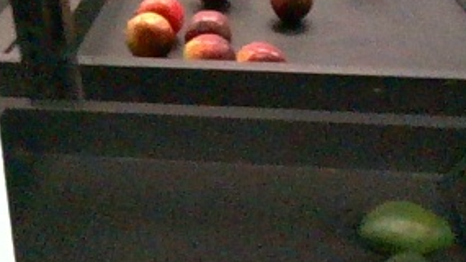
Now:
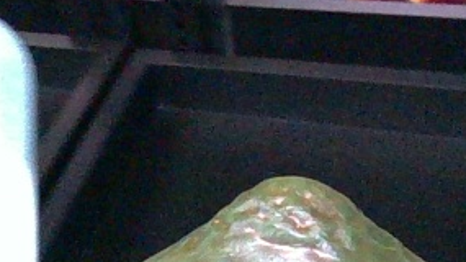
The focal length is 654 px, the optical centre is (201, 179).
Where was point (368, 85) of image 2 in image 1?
[207, 119]
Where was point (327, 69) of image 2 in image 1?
[172, 107]
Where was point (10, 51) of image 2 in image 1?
out of view
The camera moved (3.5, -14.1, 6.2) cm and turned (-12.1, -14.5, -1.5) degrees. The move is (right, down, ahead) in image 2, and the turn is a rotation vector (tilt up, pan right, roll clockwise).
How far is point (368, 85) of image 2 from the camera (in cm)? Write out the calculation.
In image 1: (207, 119)
Lens distortion: small
Without the rotation = (207, 119) rotated by (12.1, 14.5, 1.5) degrees = (385, -28)
Shift in y = -28 − 85 = -113 px
Pixels from centre = -28 − 179 = -207 px
Depth = (focal length × move down − pixels from centre × move ahead) / shift = (654 × (-14.1) − (-207) × 6.2) / (-113) = (-9221.4 − (-1283.4)) / (-113) = -7938 / (-113) = 70.2 cm
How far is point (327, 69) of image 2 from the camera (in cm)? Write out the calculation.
In image 1: (172, 107)
Lens distortion: small
Without the rotation = (172, 107) rotated by (12.1, 14.5, 1.5) degrees = (347, -41)
Shift in y = -41 − 69 = -110 px
Pixels from centre = -41 − 179 = -220 px
Depth = (focal length × move down − pixels from centre × move ahead) / shift = (654 × (-14.1) − (-220) × 6.2) / (-110) = (-9221.4 − (-1364)) / (-110) = -7857.4 / (-110) = 71.4 cm
